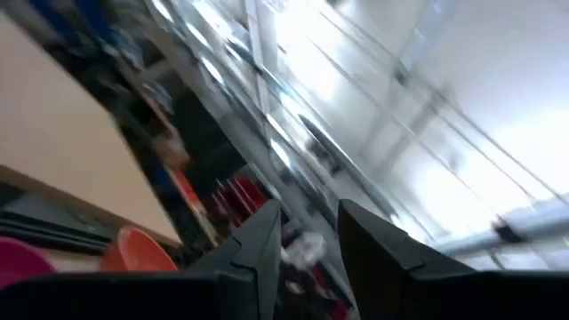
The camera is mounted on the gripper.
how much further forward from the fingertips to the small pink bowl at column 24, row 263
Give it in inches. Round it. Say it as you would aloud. Seven inches.
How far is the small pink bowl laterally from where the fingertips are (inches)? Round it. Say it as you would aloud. Left by thirteen inches.
